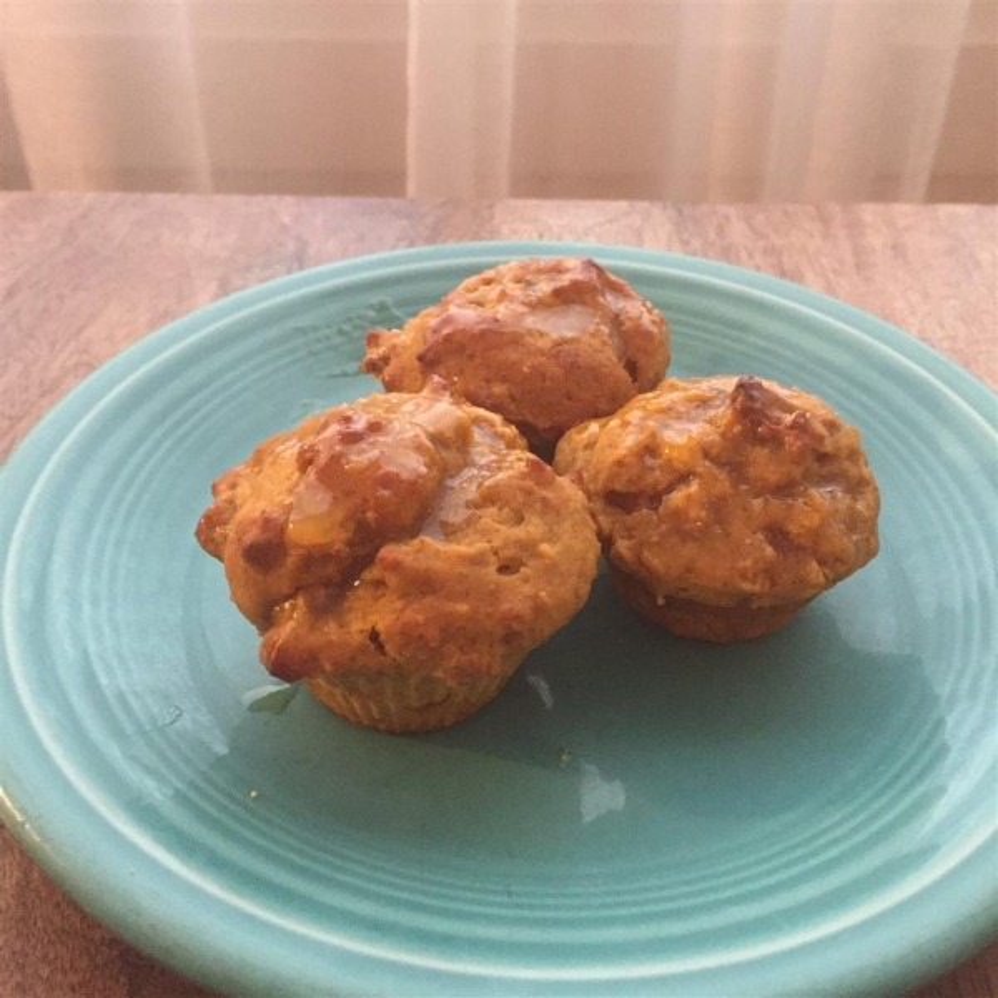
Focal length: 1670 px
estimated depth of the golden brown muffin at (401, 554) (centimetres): 31
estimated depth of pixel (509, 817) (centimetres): 31
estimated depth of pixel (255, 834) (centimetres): 30
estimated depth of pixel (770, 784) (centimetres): 32
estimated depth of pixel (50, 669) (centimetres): 32
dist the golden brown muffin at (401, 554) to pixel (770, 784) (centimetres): 8
